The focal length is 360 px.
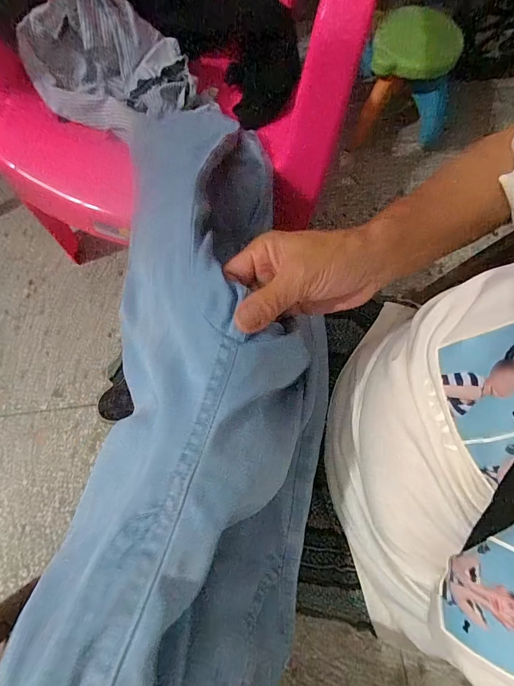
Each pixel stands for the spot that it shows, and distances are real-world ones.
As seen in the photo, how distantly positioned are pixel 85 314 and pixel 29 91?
45.9 cm

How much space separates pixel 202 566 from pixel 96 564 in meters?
0.06

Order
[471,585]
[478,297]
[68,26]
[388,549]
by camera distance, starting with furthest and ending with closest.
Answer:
[68,26] > [388,549] > [478,297] > [471,585]

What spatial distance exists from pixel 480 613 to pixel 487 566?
0.082 ft

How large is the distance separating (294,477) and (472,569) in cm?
17.2

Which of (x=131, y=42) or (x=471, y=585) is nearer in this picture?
(x=471, y=585)

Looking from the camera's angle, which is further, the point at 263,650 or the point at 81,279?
the point at 81,279

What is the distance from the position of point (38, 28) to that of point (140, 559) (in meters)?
0.79

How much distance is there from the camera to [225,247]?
0.51 m

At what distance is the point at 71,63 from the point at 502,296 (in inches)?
29.71

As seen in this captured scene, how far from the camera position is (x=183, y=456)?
0.22m

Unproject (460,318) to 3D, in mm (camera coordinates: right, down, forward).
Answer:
(126, -16, 228)

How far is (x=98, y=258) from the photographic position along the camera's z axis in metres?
0.90

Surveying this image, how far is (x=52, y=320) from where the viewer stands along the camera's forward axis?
864 millimetres

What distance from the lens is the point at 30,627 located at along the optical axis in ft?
0.75

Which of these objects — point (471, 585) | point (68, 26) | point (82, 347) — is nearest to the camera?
point (471, 585)

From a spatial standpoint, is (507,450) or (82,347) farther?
(82,347)

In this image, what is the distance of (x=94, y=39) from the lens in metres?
0.57

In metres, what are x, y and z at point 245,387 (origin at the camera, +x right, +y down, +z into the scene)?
(-0.008, 0.029, 0.238)

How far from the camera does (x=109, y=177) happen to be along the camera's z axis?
576mm

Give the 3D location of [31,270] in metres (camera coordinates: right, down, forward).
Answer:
(-0.593, -0.191, 0.909)

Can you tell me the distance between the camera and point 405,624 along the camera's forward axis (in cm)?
31.7

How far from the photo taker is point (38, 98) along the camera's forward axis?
0.58 metres
